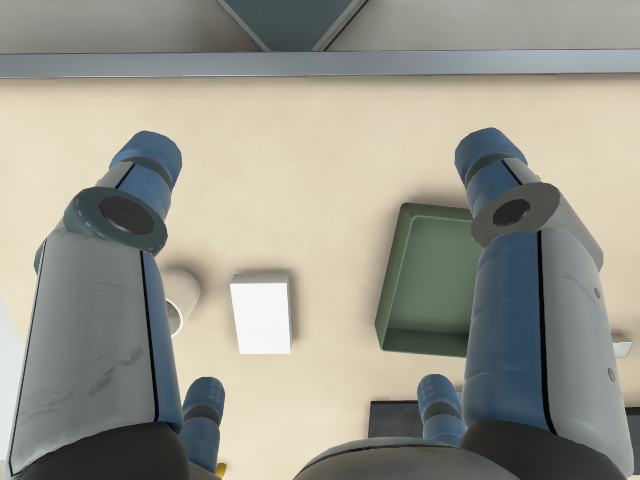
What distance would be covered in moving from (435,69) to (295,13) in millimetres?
594

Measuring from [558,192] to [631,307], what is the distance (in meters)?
0.785

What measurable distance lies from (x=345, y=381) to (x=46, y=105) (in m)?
0.721

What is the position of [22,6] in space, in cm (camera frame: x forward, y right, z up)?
(102.1, -98.6, 77.4)

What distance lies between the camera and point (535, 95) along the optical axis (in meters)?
0.453

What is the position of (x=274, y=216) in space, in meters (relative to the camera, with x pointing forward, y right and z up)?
(0.525, -0.078, 0.040)

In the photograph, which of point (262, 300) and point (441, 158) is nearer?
point (441, 158)

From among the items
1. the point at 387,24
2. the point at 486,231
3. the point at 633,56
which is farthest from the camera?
the point at 387,24

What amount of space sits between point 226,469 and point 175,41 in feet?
4.361

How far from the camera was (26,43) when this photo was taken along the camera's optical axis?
106.2 cm

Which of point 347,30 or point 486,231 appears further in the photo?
point 347,30

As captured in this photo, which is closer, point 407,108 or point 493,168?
point 493,168

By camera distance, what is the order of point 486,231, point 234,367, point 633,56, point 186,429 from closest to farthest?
point 486,231, point 186,429, point 633,56, point 234,367

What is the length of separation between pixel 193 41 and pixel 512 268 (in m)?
1.305

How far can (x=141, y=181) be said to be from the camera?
89 mm

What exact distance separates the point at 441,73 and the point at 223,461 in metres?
0.962

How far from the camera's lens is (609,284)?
1.908 ft

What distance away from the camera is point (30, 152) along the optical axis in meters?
0.481

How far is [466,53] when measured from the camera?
1.359 ft

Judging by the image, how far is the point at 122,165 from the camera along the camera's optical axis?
0.300ft

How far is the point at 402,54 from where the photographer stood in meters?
0.414

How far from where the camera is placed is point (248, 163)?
1.607 feet

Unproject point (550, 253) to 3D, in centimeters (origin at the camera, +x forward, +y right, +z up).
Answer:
(6.0, 4.5, -0.3)
